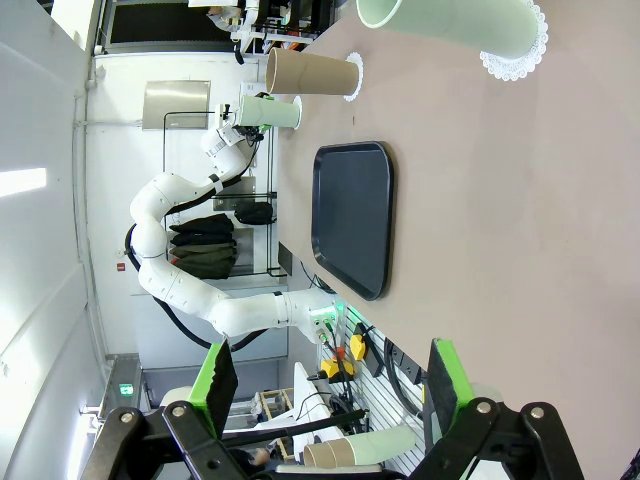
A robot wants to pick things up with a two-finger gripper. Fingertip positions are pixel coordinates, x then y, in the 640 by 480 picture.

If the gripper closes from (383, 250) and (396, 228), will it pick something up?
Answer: No

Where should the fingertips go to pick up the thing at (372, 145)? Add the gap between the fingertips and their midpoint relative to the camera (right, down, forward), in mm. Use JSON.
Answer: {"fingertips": [[381, 228], [401, 229]], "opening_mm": 57, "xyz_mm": [106, -37, 544]}

